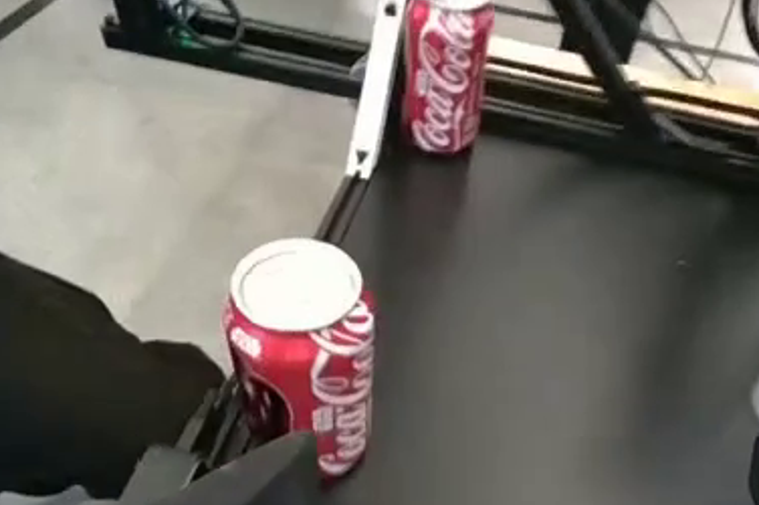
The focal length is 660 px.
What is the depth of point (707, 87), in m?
0.671
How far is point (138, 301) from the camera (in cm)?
148.9
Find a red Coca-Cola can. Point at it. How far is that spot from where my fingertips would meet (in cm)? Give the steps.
Where the fingertips would meet: at (533, 463), depth ≈ 10.9 cm
Red Coca-Cola can: at (297, 314), depth ≈ 27.1 cm
Forward = object depth - fingertip depth = 27.1 - 10.9 = 16.2 cm
Right of the fingertips ≈ -8.1 cm
Down from the fingertips ≈ -3.4 cm
Total distance = sqrt(forward^2 + right^2 + down^2) = sqrt(16.2^2 + (-8.1)^2 + (-3.4)^2) = 18.4 cm
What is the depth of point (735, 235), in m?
0.549
